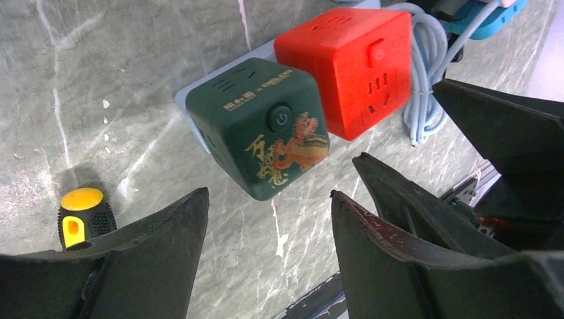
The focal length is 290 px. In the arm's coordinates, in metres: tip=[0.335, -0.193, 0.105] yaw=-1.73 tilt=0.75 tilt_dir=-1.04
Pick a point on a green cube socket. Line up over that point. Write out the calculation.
Green cube socket: pixel (256, 126)
Spot straight below the gripper: (264, 191)
Error right in the image ≈ -0.005 m
Error up in the image ≈ 0.037 m
Image right, in the arm's axes = (cos(yaw), sin(yaw)) = (cos(-1.73), sin(-1.73)) = (-0.159, -0.987)
Image up, in the arm's axes = (-sin(yaw), cos(yaw)) = (0.987, -0.159)
Move = error right · image right + error up · image up = -0.005 · (-0.159, -0.987) + 0.037 · (0.987, -0.159) = (0.037, -0.001) m
Target = tip + move = (0.335, -0.193) + (0.037, -0.001) = (0.372, -0.194) m
Distance to move = √(0.037² + (-0.001)²) = 0.037 m
Lined up to begin with (within 0.02 m)? 0.037 ≥ 0.02, so no
